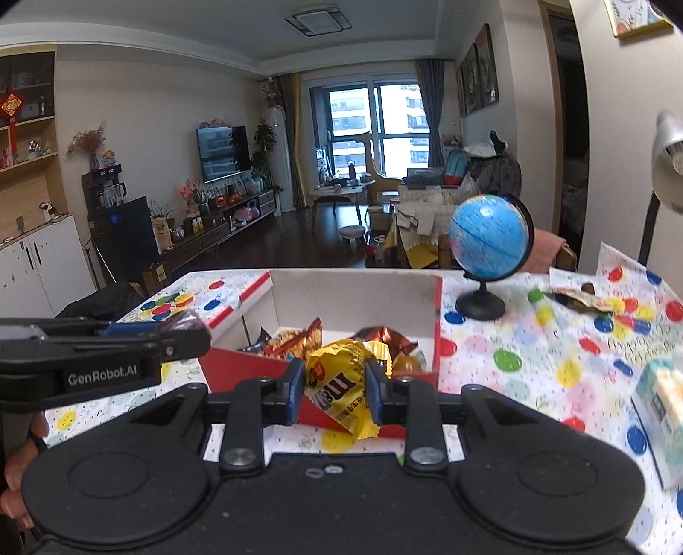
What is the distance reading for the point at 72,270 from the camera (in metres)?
1.60

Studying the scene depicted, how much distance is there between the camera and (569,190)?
3068 mm

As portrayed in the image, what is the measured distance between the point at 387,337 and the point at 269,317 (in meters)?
0.21

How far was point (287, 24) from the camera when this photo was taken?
104.22 inches

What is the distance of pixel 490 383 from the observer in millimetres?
379

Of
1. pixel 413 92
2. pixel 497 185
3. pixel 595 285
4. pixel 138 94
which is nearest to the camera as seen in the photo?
pixel 595 285

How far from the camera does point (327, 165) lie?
16.355 feet

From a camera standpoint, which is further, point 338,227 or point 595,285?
point 338,227

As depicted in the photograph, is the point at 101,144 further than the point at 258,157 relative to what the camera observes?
No

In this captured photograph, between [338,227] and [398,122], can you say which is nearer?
[338,227]

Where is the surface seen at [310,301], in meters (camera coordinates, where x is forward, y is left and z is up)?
(0.528, 0.041, -0.019)

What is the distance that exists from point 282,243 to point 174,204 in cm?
130.1

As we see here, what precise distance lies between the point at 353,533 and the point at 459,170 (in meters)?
3.48

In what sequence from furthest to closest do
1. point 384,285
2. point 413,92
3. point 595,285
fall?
point 413,92 → point 595,285 → point 384,285

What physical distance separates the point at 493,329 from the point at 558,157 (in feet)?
6.42

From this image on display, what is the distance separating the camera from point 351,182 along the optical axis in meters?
3.90

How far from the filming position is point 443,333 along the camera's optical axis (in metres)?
0.49

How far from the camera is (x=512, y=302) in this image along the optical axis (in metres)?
0.55

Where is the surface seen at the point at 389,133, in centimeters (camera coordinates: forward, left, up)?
(458.1, -85.2, 248.9)

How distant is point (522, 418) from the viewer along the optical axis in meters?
0.07

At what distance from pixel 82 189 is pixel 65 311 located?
2.07 m

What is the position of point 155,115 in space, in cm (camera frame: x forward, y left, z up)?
(252.6, 185.7, 179.7)

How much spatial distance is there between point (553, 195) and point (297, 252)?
7.901 ft
